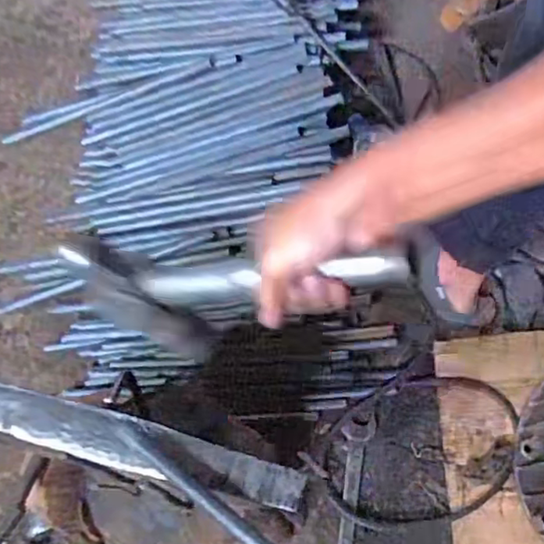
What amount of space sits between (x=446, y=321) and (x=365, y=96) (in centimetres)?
40.2

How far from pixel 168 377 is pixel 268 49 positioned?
514 mm

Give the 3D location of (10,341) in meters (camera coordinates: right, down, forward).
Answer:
(-0.379, 0.113, 1.012)

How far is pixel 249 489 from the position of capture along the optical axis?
0.529 m

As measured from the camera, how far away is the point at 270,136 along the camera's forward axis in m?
0.966

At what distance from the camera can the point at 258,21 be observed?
1030 mm

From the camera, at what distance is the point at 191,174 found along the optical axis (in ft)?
3.216

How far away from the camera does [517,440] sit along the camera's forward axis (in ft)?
2.549

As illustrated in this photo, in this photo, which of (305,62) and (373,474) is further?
(305,62)

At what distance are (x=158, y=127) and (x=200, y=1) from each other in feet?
0.790

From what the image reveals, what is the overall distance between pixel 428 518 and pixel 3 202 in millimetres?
847

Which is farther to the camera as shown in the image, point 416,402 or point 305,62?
point 305,62

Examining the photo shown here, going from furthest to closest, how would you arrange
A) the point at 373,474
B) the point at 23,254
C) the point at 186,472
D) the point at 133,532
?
the point at 23,254, the point at 373,474, the point at 133,532, the point at 186,472

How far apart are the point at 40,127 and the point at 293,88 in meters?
0.387

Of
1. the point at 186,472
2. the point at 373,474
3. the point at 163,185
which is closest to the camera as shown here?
the point at 186,472

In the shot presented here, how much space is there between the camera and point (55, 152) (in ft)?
3.853

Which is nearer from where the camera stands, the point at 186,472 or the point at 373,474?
the point at 186,472

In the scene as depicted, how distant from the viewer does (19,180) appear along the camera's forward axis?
1.131m

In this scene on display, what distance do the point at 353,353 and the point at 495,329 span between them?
21.4 cm

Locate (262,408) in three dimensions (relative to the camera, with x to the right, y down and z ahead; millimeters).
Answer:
(-10, 194, 865)

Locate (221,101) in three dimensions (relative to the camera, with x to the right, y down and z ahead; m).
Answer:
(-0.064, -0.243, 0.989)

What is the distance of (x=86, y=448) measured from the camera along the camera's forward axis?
0.553 meters

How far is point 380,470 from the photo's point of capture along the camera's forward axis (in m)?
0.820
